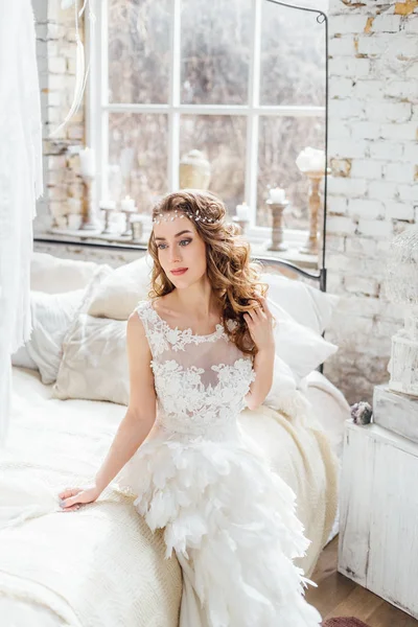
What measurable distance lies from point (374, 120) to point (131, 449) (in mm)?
1701

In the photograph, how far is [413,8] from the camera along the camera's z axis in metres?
2.88

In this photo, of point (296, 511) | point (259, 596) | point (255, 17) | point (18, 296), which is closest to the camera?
point (18, 296)

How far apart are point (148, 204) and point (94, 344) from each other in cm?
138

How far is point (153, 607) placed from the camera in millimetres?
1786

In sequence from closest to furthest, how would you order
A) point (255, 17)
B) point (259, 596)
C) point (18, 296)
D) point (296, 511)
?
point (18, 296)
point (259, 596)
point (296, 511)
point (255, 17)

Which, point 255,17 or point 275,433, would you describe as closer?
point 275,433

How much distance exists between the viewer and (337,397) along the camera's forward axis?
3064 mm

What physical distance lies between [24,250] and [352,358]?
6.79 ft

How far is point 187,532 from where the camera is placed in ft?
6.07

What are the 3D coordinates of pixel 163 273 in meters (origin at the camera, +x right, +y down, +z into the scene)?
(-0.12, -0.11, 2.15)

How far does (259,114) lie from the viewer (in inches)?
145

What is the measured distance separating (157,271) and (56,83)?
2.25m

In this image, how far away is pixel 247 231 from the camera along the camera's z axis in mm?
3768

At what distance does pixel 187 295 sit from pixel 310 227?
1.47 meters

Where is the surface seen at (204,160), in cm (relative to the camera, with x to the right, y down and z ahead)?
(-2, -73, 384)

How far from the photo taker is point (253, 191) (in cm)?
378

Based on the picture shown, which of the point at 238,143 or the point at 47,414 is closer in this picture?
the point at 47,414

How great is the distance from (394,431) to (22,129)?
1.62m

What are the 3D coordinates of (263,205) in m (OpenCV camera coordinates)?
(0.26, -0.51, 3.78)

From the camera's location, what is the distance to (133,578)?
70.3 inches

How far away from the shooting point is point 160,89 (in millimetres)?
3996

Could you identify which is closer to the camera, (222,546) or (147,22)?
(222,546)
